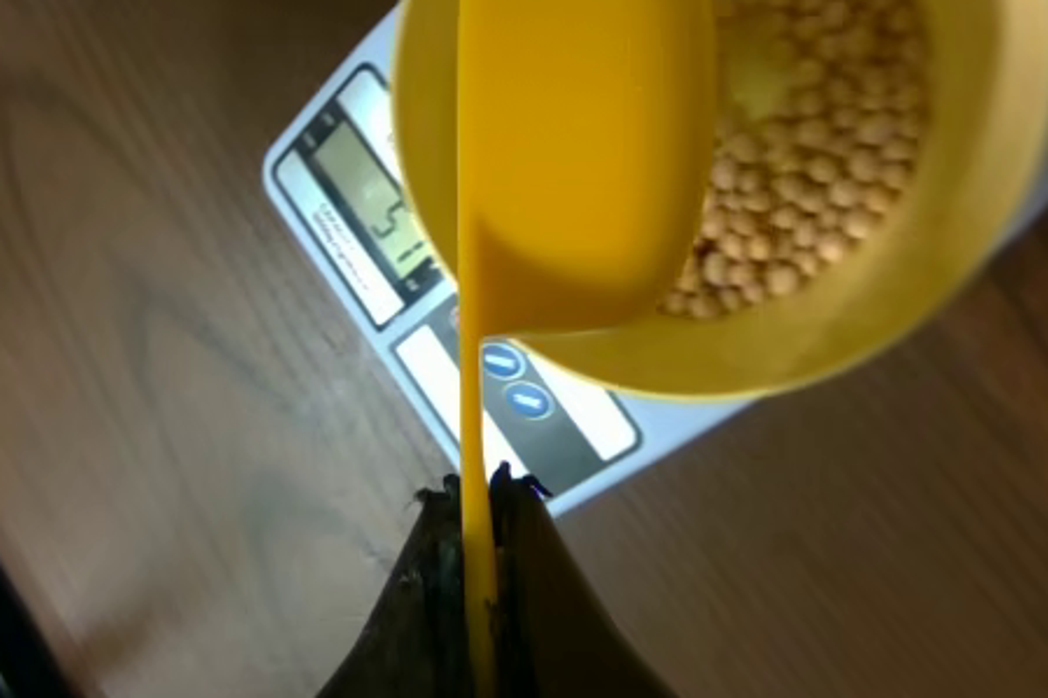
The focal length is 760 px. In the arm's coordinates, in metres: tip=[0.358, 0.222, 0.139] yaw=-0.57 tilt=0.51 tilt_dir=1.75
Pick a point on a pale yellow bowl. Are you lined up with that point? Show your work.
Pale yellow bowl: at (1030, 101)
Where the gripper would land: (625, 384)
Offset right in the picture ≈ 0.076 m
Offset up in the picture ≈ 0.064 m
Picture right, in the arm's axes = (cos(yaw), sin(yaw)) = (cos(-0.57), sin(-0.57)) = (0.842, -0.540)
Picture up, in the arm's axes = (-sin(yaw), cos(yaw)) = (0.540, 0.842)
Move = offset right * picture right + offset up * picture up = 0.076 * (0.842, -0.540) + 0.064 * (0.540, 0.842) = (0.099, 0.013) m
New position = tip + move = (0.358, 0.222) + (0.099, 0.013) = (0.457, 0.235) m
Distance to move = sqrt(0.099^2 + 0.013^2) = 0.100 m
Lined up (within 0.02 m)? 0.100 >= 0.02, so no
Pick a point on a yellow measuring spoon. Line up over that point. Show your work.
Yellow measuring spoon: at (575, 101)
Where the gripper would land: (625, 384)
Offset right in the picture ≈ 0.011 m, ignoring height (the point only appears left of the landing spot because of the viewpoint)
Offset up in the picture ≈ 0.059 m
Picture right, in the arm's axes = (cos(yaw), sin(yaw)) = (cos(-0.57), sin(-0.57)) = (0.842, -0.540)
Picture up, in the arm's axes = (-sin(yaw), cos(yaw)) = (0.540, 0.842)
Move = offset right * picture right + offset up * picture up = 0.011 * (0.842, -0.540) + 0.059 * (0.540, 0.842) = (0.041, 0.044) m
New position = tip + move = (0.358, 0.222) + (0.041, 0.044) = (0.399, 0.266) m
Distance to move = sqrt(0.041^2 + 0.044^2) = 0.060 m
Lined up to begin with (within 0.02 m)? 0.060 >= 0.02, so no
